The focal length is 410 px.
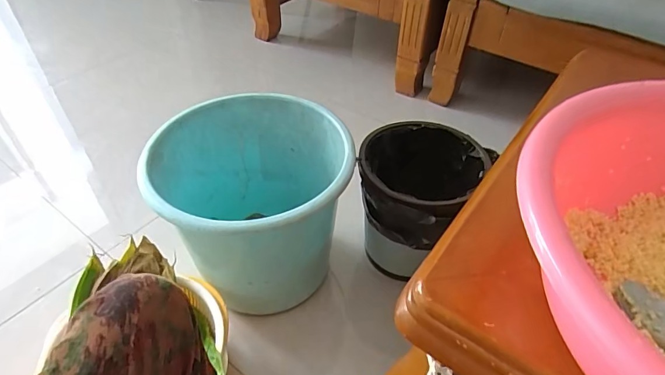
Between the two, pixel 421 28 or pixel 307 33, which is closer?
pixel 421 28

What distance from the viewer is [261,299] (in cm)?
73.8

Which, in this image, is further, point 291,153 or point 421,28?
point 421,28

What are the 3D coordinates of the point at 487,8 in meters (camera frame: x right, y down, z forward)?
(0.378, -0.436, 1.005)

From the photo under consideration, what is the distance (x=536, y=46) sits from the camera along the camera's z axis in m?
0.960

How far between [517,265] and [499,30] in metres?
0.858

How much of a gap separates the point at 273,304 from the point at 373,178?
29.4 cm

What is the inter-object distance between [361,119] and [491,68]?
0.467m

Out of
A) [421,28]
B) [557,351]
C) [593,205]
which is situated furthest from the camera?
[421,28]

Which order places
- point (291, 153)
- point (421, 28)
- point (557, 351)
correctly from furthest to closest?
1. point (421, 28)
2. point (291, 153)
3. point (557, 351)

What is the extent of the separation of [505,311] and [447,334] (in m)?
0.048

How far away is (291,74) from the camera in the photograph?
1.621 meters

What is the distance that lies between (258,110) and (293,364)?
488mm

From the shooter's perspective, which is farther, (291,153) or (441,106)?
(441,106)

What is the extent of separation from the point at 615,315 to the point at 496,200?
206mm

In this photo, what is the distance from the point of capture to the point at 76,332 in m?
0.357

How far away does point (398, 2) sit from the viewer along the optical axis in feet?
3.766

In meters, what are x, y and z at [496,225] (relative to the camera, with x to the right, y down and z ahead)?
(0.149, 0.034, 0.373)

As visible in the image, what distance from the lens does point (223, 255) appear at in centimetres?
67.0

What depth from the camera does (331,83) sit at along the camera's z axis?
4.927ft

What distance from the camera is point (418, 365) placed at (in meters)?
0.501

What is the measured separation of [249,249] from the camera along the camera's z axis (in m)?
0.666

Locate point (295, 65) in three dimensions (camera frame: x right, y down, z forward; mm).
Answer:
(-147, -482, 1630)
